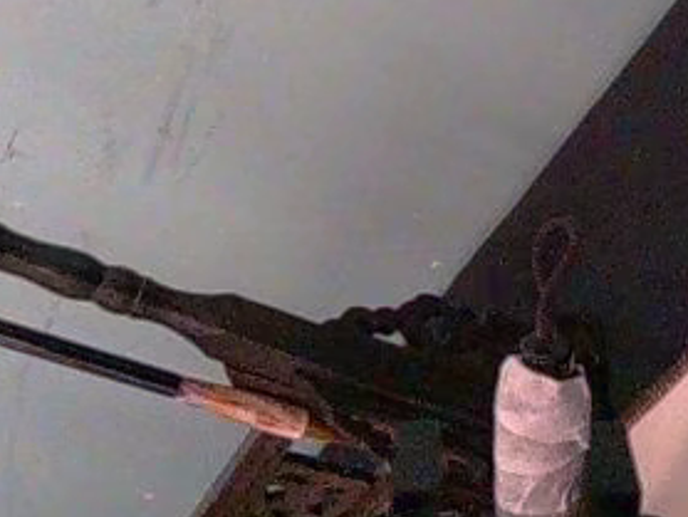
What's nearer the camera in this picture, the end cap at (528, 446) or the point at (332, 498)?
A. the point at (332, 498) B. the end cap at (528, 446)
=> B. the end cap at (528, 446)
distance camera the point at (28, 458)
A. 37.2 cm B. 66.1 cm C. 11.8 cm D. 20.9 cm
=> B. 66.1 cm
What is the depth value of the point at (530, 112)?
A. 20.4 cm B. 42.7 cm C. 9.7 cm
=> B. 42.7 cm
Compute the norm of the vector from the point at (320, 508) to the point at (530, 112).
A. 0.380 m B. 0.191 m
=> B. 0.191 m
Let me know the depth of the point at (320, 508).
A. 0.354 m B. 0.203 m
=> A. 0.354 m
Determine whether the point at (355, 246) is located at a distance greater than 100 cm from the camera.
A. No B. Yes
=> A. No
